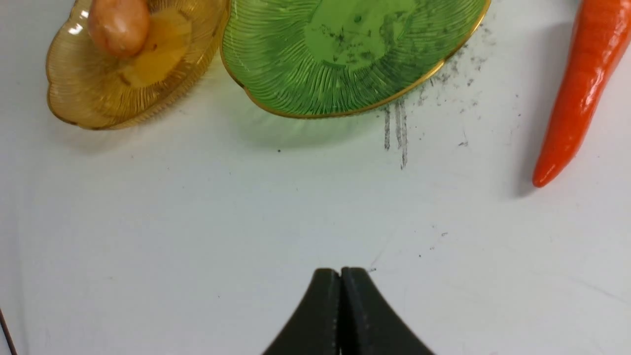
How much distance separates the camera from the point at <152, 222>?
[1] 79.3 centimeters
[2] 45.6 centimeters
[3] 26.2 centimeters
[2]
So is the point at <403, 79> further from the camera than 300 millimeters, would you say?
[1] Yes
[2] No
[1]
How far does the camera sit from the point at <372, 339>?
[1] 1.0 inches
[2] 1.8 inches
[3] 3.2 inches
[3]
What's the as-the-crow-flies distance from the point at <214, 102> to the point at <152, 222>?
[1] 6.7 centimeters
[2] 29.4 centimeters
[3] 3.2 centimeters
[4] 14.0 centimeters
[4]
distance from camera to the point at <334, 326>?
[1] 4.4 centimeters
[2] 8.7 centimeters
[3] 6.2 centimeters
[2]
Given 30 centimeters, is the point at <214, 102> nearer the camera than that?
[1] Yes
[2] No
[2]
